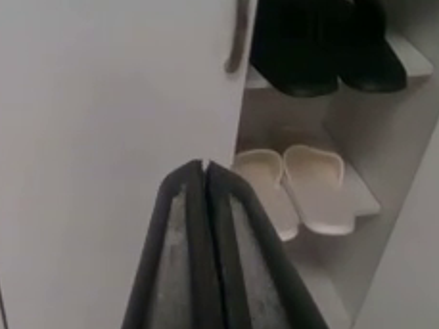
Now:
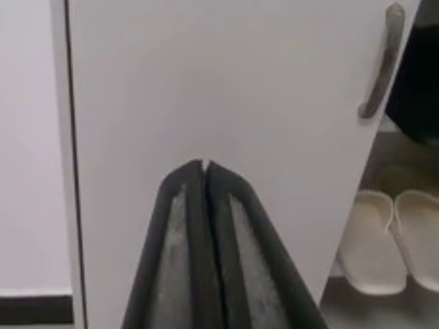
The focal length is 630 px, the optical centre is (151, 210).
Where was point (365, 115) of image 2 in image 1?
[229, 70]
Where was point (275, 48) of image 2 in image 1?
[139, 14]
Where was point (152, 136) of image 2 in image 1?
[37, 106]
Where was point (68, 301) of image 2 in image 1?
out of view
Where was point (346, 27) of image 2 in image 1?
out of view
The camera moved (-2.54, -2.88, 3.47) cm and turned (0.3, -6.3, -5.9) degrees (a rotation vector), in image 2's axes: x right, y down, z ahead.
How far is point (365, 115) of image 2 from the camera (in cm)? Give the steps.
Match in image 1: (229, 70)
Lens distortion: small
With the camera's turn undone = (229, 70) rotated by (-0.3, 6.3, 5.9) degrees = (315, 83)
Parallax in x = 315 − 365 = -50 px
Pixels from centre = 315 − 151 = 164 px
Depth = (focal length × move right − pixels from centre × move ahead) / parallax = (630 × (-2.54) − 164 × 3.47) / (-50) = (-1600.2 − 569.08) / (-50) = -2169.28 / (-50) = 43.4 cm
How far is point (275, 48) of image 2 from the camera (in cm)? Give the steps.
Match in image 1: (139, 14)
Lens distortion: small
With the camera's turn undone = (139, 14) rotated by (-0.3, 6.3, 5.9) degrees = (228, 20)
Parallax in x = 228 − 275 = -47 px
Pixels from centre = 228 − 151 = 77 px
Depth = (focal length × move right − pixels from centre × move ahead) / parallax = (630 × (-2.54) − 77 × 3.47) / (-47) = (-1600.2 − 267.19) / (-47) = -1867.39 / (-47) = 39.7 cm
